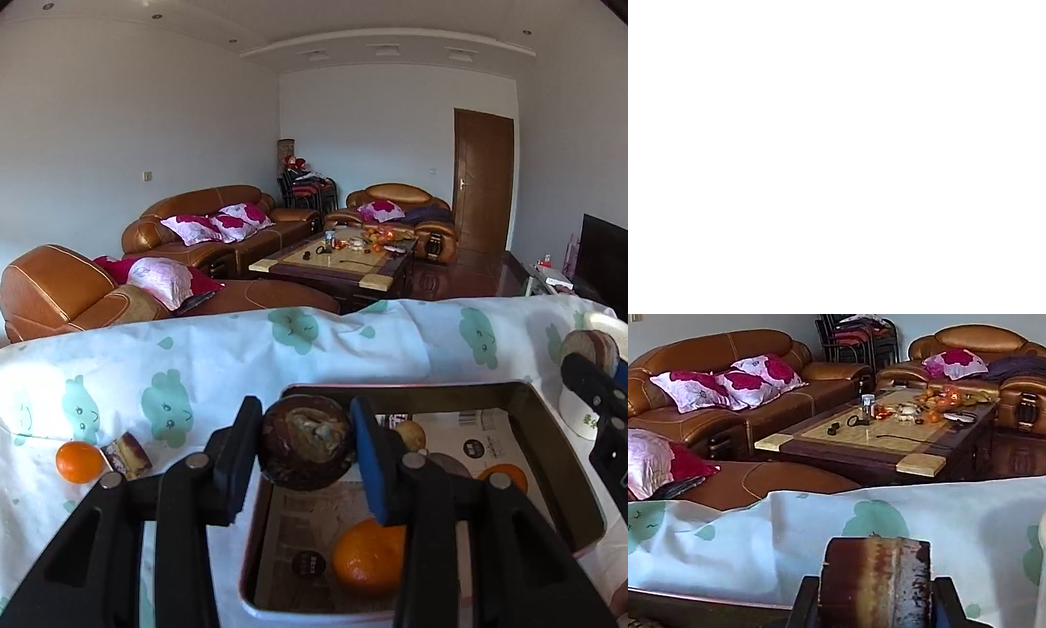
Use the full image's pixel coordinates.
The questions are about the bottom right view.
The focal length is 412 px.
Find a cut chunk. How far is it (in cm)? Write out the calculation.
Location: (875, 592)
Edge pixels: (819, 595), (930, 595)
Size in the image = 930 − 819 = 111 px
True size ≈ 3.0 cm
Distance from the camera = focal length × true size / size in the image = 412 × 3.0 / 111 = 11.1 cm
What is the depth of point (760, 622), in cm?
21.3
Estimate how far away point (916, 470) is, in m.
1.381
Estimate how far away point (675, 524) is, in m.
0.264
